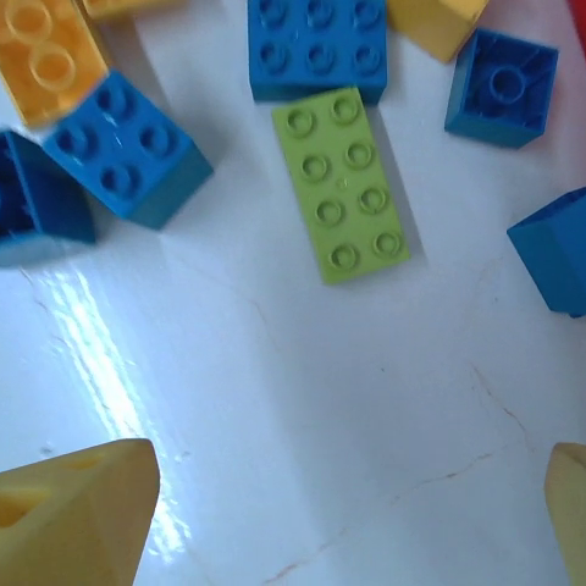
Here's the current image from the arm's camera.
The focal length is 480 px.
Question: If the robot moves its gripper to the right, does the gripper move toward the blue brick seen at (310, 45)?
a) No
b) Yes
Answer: a

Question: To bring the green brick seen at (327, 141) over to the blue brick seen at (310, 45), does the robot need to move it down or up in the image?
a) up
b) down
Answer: a

